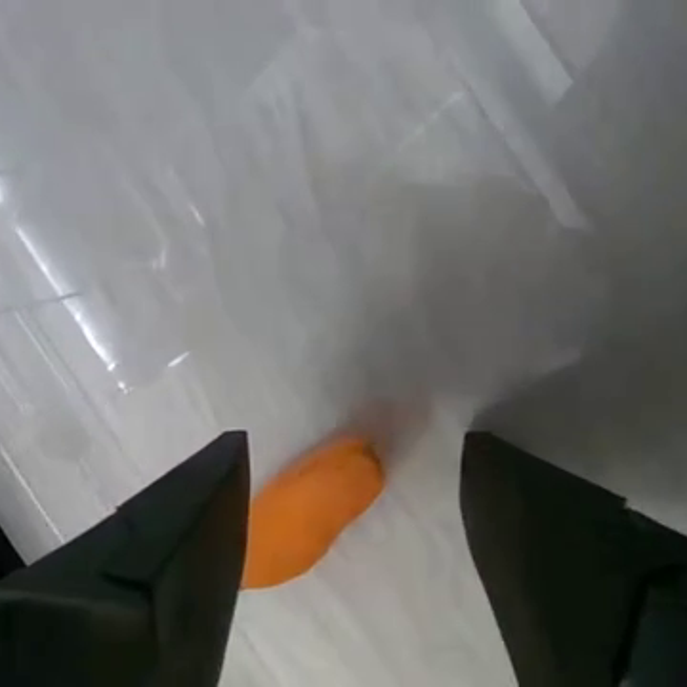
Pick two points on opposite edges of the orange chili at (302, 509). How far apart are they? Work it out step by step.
Physical size ~ 1.7 cm
Edge pixels: (271, 478), (335, 541)
Size in the image = sqrt((335 - 271)**2 + (541 - 478)**2) = 90 px
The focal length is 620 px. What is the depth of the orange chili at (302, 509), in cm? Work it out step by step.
Depth = focal length * physical size / size in the image = 620 * 1.7 / 90 = 11.7 cm
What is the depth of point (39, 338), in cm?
15.7
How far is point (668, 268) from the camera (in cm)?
8.0
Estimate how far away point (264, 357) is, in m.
0.12
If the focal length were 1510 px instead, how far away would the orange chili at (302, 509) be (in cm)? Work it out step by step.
Depth = focal length * physical size / size in the image = 1510 * 1.7 / 90 = 28.5 cm
